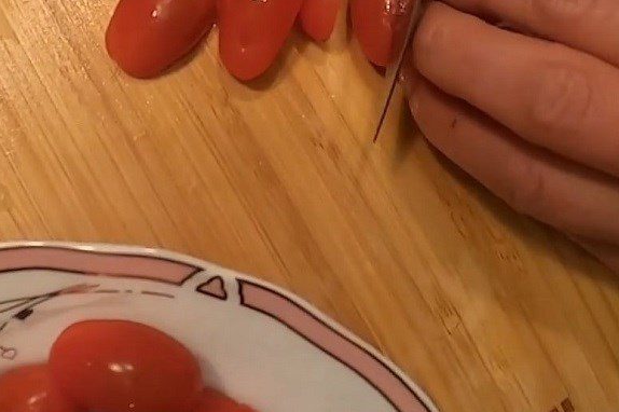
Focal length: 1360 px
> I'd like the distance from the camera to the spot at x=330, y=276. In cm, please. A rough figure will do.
31 centimetres
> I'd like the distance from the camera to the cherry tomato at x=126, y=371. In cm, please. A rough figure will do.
30 centimetres
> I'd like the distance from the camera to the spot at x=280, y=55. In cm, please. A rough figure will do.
32 centimetres
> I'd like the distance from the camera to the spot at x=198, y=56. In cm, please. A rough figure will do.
32 centimetres
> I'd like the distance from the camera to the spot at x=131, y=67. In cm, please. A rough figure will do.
31 centimetres
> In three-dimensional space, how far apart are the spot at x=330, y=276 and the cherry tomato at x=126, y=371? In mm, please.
50 millimetres
